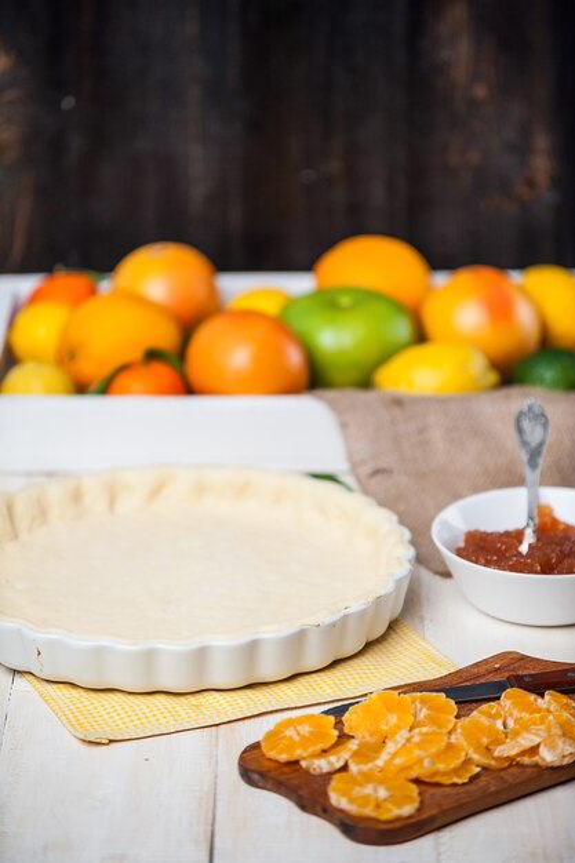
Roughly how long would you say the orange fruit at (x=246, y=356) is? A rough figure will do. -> 9 centimeters.
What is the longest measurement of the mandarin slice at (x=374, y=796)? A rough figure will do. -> 5 centimeters.
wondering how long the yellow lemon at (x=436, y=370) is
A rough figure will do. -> 9 centimeters.
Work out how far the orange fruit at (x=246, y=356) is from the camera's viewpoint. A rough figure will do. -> 141 centimeters.
